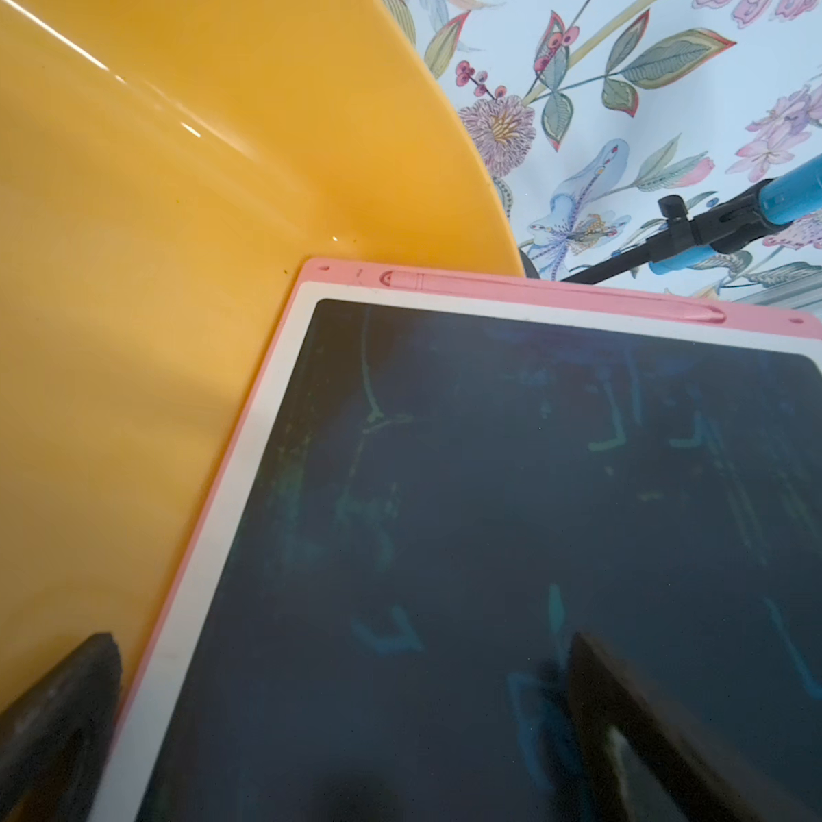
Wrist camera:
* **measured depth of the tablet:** 4.8 inches
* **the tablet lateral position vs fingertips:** right 1.8 inches
